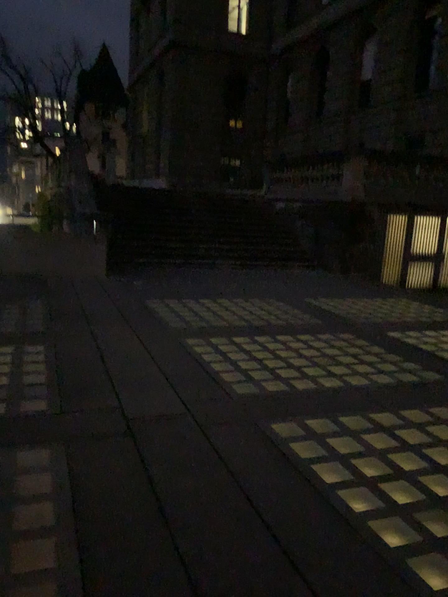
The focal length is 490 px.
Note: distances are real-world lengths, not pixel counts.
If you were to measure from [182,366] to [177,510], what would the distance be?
2079 mm

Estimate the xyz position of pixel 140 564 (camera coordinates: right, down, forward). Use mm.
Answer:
(-333, 1092, 1979)

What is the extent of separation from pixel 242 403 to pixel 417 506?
146 cm

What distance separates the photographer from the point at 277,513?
236cm

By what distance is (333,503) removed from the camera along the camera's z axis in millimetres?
2469

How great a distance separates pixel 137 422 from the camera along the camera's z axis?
323cm

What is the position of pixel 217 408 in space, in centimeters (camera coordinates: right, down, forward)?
(-4, 83, 354)

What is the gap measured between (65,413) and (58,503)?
1.03 meters

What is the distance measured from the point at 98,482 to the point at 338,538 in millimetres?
1198

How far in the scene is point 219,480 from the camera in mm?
2605

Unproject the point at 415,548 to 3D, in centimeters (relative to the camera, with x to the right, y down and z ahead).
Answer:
(85, 114, 219)

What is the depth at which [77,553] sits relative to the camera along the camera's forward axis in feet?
6.61

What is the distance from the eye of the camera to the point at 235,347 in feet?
16.2

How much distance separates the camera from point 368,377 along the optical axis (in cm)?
432

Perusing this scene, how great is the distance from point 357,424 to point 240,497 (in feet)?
4.15

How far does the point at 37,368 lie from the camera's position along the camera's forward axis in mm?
4082

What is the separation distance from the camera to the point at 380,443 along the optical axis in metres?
3.14
